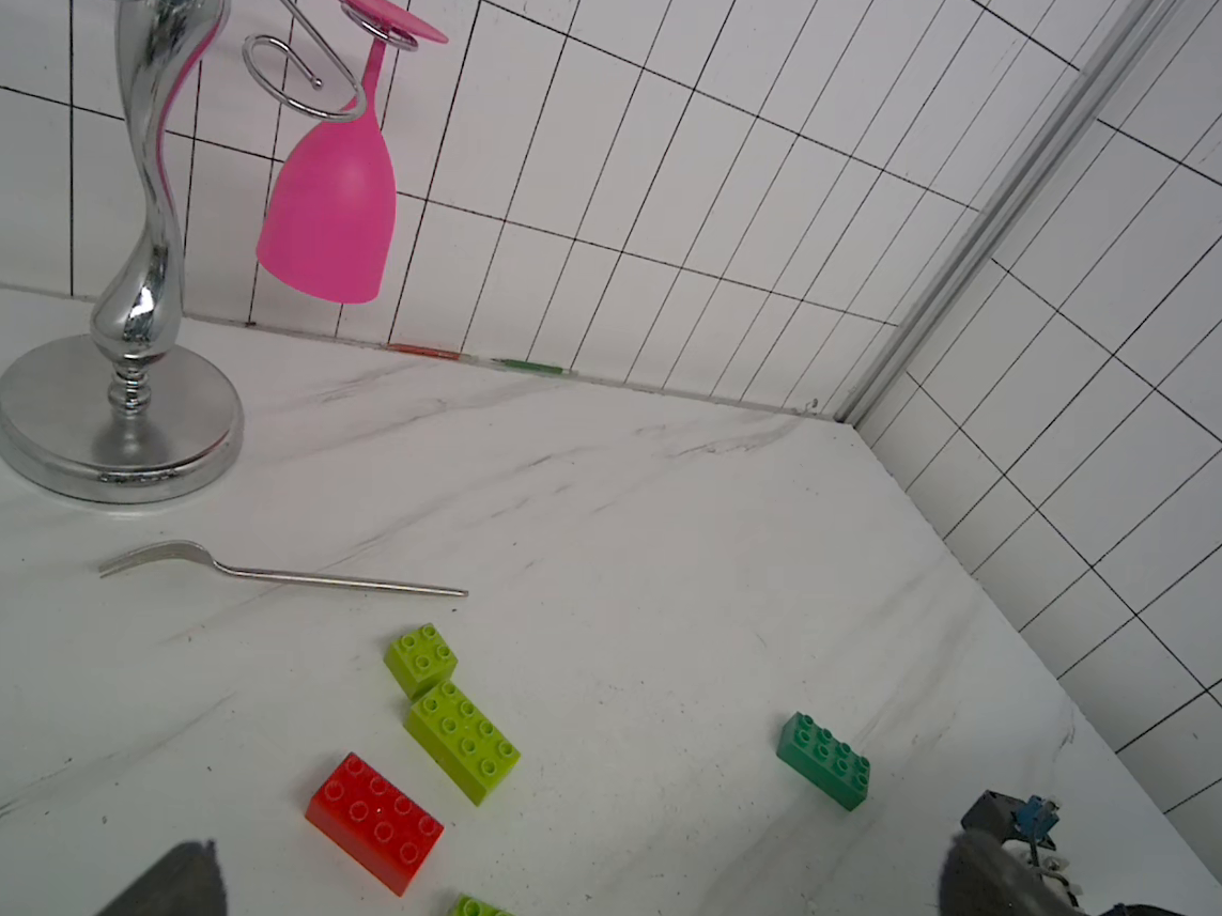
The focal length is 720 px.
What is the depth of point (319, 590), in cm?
46.4
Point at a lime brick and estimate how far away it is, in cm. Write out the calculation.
Location: (459, 736)
Endpoints: (420, 696), (500, 781)
Size in pixels = √((500 − 420)² + (781 − 696)²) = 117 px
Physical size ≈ 6.4 cm
Distance from the camera = focal length × physical size / size in pixels = 720 × 6.4 / 117 = 39.4 cm
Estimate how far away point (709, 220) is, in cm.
75.6
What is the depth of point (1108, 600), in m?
0.763
